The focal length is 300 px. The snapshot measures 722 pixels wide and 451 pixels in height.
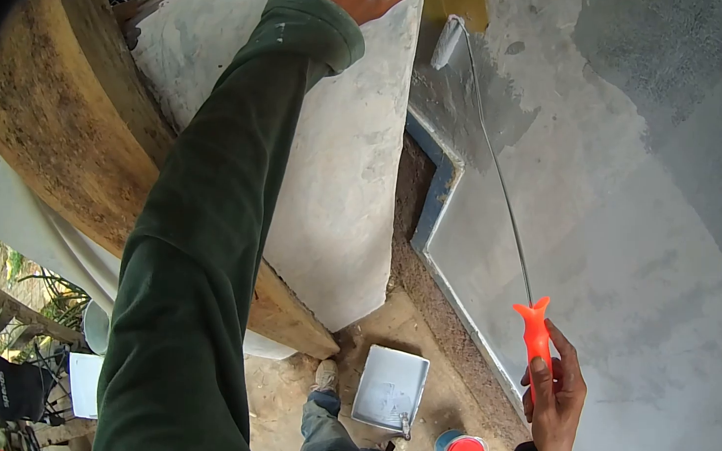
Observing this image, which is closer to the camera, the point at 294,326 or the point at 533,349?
the point at 533,349

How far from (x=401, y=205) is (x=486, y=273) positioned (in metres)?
0.41

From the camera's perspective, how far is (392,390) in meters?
1.16

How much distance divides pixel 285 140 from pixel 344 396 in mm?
1220

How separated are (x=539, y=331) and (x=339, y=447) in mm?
569

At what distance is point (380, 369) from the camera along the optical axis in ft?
3.92

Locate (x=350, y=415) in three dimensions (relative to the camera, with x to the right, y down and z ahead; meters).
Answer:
(-0.068, 0.796, 1.100)

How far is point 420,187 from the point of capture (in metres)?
0.81

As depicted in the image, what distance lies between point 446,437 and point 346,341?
2.106 feet

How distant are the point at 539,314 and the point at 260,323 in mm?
463

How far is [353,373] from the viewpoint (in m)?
1.22

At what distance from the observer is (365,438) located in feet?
3.61

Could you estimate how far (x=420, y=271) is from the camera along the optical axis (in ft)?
3.58

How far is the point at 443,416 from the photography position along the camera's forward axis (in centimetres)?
111.6

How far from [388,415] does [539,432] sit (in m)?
1.06

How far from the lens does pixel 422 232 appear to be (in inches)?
35.27

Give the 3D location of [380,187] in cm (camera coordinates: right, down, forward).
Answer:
(3.6, -7.2, 56.6)

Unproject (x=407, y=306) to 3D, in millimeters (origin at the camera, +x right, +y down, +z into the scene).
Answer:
(210, 376, 1354)

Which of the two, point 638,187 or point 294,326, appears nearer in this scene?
point 638,187

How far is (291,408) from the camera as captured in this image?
1135 mm
